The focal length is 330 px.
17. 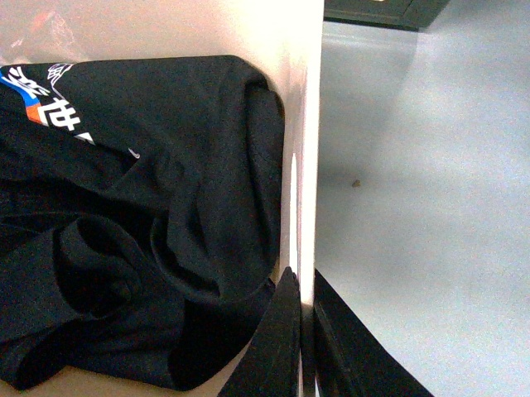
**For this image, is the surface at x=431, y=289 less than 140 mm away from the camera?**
no

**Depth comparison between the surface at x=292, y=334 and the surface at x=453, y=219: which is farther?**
the surface at x=453, y=219

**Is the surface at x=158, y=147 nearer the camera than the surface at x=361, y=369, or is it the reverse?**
the surface at x=361, y=369

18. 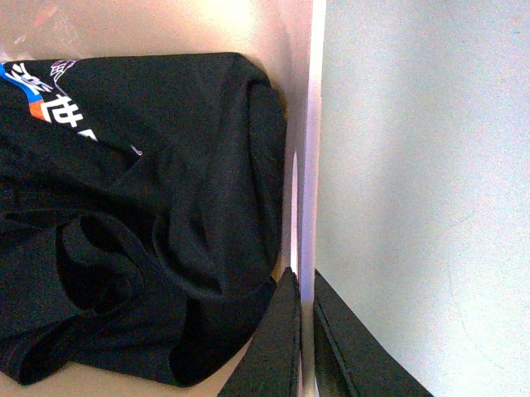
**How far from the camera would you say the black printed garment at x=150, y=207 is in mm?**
272 mm

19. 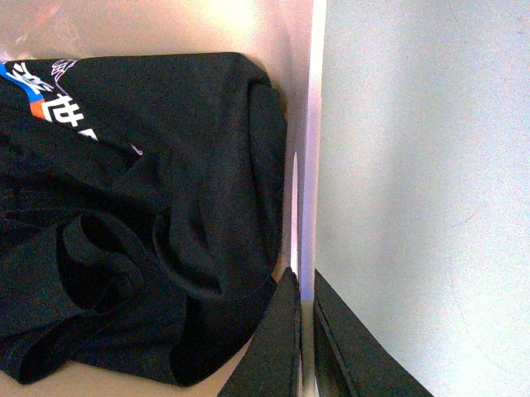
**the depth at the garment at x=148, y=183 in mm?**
263 mm

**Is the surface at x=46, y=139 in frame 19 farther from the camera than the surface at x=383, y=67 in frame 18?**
no

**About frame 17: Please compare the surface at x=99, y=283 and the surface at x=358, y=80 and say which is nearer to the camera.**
the surface at x=99, y=283

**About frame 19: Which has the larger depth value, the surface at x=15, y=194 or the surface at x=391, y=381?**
the surface at x=15, y=194

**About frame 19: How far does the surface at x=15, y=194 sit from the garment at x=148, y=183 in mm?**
121 mm

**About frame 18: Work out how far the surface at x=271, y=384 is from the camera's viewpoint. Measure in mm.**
60 mm

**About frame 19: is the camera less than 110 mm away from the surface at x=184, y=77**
no

